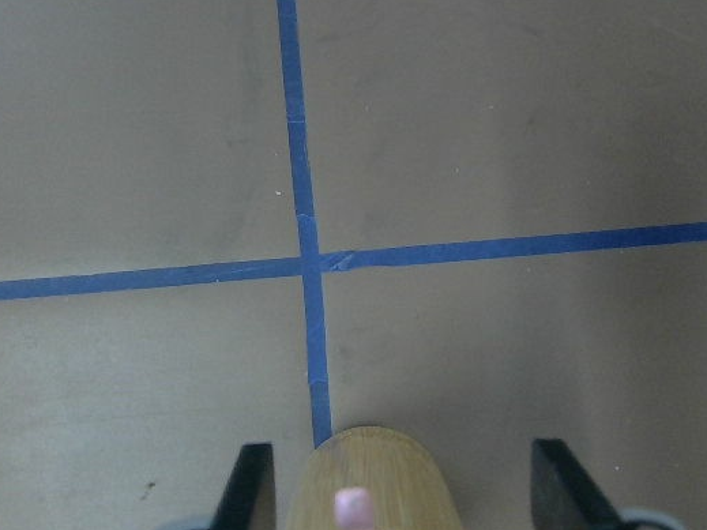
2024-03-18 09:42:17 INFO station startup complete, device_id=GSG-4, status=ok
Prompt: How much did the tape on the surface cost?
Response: The photo can't show what the tape cost, so I can't tell.

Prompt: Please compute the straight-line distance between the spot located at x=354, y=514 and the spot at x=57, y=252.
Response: approx. 217 millimetres

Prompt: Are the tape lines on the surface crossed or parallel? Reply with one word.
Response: Crossed

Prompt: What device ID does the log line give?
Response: The device ID is GSG-4.

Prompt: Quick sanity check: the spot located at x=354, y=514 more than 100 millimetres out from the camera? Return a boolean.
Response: true

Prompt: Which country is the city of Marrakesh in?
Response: Marrakesh is in Morocco.

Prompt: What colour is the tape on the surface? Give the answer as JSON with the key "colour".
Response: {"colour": "blue"}

